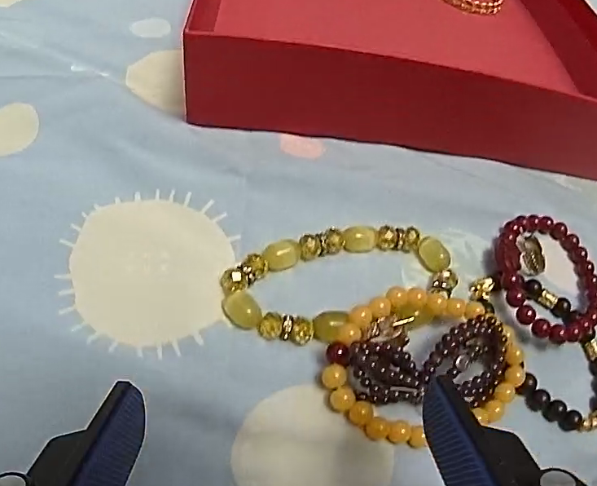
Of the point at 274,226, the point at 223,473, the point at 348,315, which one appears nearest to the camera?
the point at 223,473

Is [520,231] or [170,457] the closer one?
[170,457]

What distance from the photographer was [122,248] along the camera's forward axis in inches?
6.85

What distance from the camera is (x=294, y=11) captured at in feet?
0.92

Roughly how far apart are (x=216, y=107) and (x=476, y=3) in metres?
0.23

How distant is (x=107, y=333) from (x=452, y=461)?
0.11 m

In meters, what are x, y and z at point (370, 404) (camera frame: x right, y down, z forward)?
(0.023, 0.051, 0.153)

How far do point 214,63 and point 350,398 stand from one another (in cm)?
13.2

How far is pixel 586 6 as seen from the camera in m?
0.27

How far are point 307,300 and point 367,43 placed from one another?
0.554 ft

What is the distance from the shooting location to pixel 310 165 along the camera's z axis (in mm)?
207

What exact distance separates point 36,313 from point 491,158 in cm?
20.6

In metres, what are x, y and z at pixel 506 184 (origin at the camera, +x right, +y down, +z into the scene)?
(0.098, -0.028, 0.222)

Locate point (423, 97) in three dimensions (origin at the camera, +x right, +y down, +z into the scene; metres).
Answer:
(0.052, -0.060, 0.197)

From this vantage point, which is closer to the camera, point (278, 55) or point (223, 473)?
point (223, 473)

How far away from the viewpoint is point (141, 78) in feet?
0.74

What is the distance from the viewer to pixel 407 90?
195 millimetres

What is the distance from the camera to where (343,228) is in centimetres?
19.3

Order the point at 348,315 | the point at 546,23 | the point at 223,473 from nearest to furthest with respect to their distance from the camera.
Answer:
the point at 223,473 < the point at 348,315 < the point at 546,23

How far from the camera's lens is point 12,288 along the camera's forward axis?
158 mm

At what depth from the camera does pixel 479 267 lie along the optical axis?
0.19 metres

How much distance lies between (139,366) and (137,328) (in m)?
0.01

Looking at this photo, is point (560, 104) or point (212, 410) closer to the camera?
point (212, 410)
